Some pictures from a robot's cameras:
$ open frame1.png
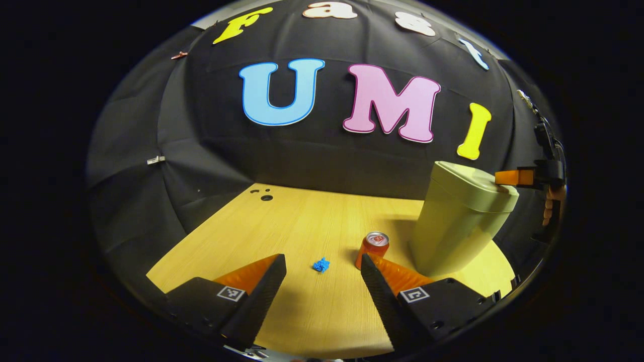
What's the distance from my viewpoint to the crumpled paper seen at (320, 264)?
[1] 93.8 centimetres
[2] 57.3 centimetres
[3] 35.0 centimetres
[3]
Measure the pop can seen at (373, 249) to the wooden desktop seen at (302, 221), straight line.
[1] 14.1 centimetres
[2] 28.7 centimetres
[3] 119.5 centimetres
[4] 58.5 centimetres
[2]
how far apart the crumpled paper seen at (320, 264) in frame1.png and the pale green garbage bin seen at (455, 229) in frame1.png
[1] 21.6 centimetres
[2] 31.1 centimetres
[2]
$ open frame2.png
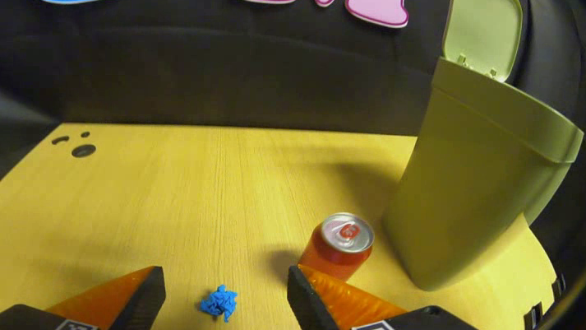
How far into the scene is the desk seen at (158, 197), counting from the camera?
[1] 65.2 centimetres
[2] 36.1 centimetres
[2]
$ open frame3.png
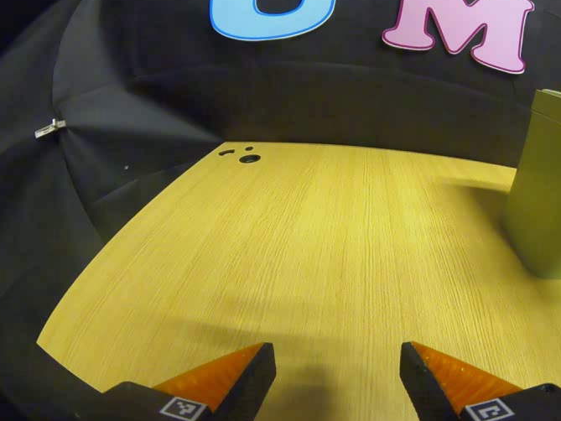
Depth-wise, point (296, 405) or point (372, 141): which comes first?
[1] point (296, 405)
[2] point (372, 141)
[1]
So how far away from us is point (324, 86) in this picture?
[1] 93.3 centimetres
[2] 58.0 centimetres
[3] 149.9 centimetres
[2]
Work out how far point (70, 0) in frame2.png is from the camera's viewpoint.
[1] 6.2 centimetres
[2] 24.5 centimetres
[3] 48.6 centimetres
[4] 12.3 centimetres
[2]
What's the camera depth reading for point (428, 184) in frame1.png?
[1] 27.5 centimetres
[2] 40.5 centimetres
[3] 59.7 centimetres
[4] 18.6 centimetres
[3]
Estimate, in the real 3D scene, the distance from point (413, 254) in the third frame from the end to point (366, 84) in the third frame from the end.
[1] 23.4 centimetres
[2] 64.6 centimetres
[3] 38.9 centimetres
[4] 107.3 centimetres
[2]
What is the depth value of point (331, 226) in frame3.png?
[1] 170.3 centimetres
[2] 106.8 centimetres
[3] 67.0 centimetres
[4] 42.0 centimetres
[4]
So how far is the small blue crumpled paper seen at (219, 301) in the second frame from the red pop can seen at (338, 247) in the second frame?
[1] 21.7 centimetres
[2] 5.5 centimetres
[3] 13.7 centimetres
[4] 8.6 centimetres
[3]
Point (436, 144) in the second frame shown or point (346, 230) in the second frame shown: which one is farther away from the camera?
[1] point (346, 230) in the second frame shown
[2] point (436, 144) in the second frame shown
[2]
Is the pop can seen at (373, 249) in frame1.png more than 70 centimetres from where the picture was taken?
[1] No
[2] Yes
[1]
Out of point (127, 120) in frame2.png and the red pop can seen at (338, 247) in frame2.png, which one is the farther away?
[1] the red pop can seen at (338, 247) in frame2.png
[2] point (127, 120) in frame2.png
[2]
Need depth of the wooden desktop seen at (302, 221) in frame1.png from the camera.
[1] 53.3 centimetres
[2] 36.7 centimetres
[1]
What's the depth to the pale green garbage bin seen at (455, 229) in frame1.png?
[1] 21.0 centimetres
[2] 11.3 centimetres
[1]
